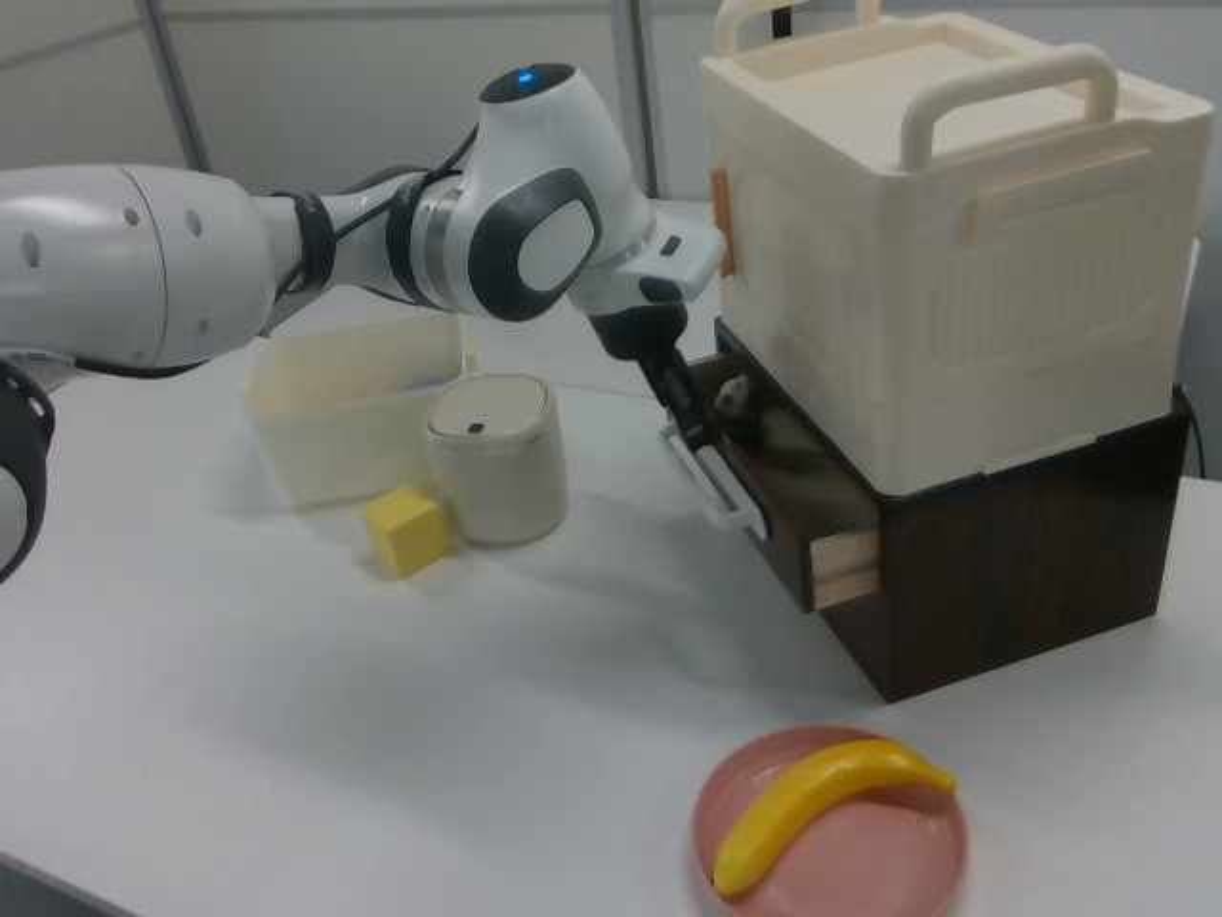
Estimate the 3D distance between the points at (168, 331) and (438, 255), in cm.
21.7
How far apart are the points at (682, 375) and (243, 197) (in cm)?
39.5
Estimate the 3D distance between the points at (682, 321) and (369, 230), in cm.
25.1
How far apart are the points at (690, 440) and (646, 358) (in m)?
0.117
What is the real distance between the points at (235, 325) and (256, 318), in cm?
1.6
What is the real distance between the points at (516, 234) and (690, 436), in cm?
29.7
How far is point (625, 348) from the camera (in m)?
0.902
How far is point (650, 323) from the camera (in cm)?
88.7
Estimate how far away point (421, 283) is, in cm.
79.7
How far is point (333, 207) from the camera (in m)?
0.788
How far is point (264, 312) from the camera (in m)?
0.640
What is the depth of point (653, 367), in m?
0.914
